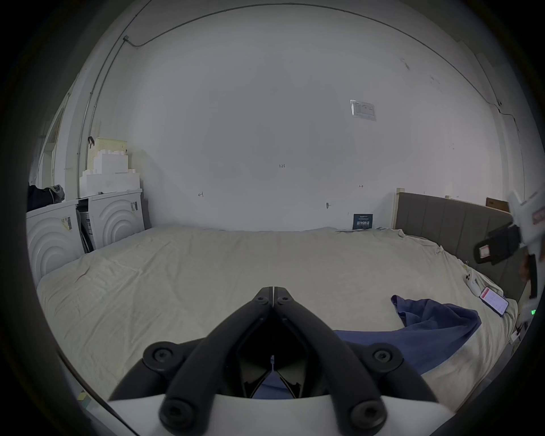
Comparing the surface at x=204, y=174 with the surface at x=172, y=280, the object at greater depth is the surface at x=204, y=174.
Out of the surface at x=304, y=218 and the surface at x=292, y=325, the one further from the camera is the surface at x=304, y=218.
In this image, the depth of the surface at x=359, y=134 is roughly 1.020 m.
